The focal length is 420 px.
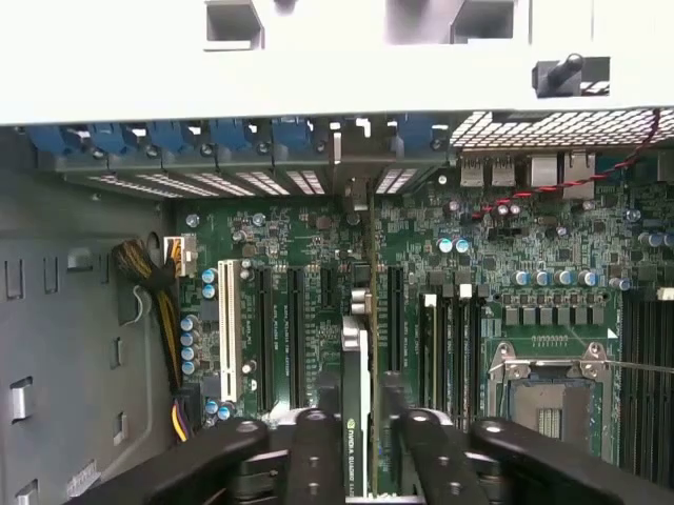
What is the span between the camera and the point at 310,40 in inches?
10.50

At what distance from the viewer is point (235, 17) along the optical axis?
0.241 meters

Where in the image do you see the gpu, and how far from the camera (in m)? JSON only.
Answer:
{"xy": [359, 357], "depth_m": 0.177}

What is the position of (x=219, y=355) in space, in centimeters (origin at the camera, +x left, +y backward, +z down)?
(7.4, -26.2, 6.2)

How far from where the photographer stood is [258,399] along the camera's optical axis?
26.1cm

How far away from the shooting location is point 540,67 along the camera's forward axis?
0.104m

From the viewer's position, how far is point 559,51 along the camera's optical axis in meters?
0.105

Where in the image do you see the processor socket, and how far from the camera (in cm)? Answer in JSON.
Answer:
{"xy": [549, 396], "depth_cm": 25.5}

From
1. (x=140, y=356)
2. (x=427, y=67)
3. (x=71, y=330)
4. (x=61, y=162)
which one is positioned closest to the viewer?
(x=427, y=67)

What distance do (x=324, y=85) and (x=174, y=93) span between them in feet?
0.129

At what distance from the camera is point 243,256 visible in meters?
0.258

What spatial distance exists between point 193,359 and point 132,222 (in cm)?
9.3

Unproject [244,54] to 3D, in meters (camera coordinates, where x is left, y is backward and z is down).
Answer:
(0.023, -0.106, -0.053)

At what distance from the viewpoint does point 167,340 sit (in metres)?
0.252

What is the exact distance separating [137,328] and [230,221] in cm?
8.2

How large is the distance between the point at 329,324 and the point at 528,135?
0.152 m

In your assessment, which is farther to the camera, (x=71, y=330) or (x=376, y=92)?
(x=71, y=330)

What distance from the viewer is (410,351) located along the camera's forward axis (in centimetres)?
25.8

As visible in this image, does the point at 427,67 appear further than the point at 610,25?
No
